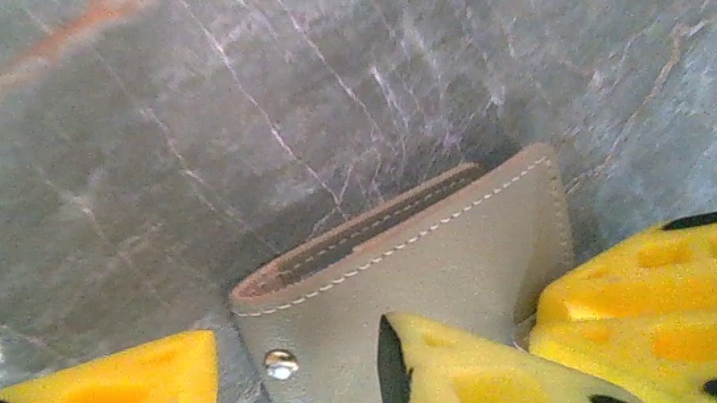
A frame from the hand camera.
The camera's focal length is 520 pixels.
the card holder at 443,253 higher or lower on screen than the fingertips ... Higher.
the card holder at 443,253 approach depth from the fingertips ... 2.2 cm.
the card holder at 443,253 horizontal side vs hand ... Right.
